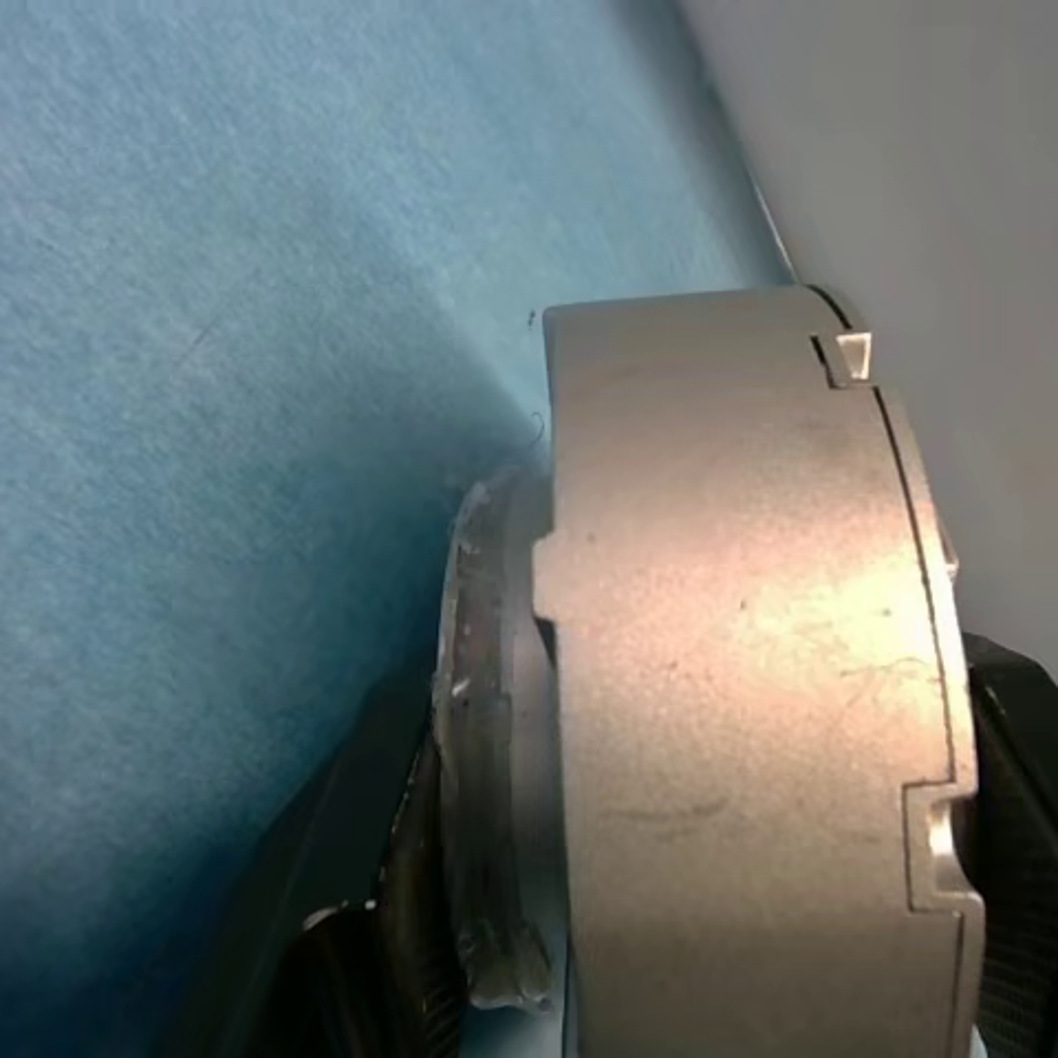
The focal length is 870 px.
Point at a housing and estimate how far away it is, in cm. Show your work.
Position in the image: (743, 682)
Opposite edges: (558, 702), (962, 662)
Span in pixels = √((962 - 558)² + (702 - 662)²) = 406 px
Physical span ≈ 3.1 cm
Depth = focal length × physical span / span in pixels = 870 × 3.1 / 406 = 6.6 cm
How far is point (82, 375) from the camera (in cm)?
8.3
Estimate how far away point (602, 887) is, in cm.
6.1
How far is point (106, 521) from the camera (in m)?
0.081
